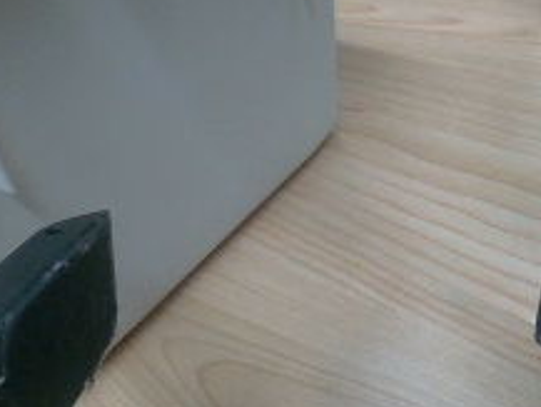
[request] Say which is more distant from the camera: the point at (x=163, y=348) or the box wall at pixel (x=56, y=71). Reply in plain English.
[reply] Between the point at (x=163, y=348) and the box wall at pixel (x=56, y=71), the greater distance from the camera belongs to the point at (x=163, y=348).
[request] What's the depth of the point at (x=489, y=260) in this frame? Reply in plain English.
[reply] Measured from the camera, the point at (x=489, y=260) is 16.3 centimetres away.
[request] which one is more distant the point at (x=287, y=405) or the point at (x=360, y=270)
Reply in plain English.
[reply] Of the pair the point at (x=287, y=405) and the point at (x=360, y=270), the one farther out is the point at (x=360, y=270).
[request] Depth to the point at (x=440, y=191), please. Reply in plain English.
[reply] In camera coordinates, the point at (x=440, y=191) has a depth of 18.8 centimetres.
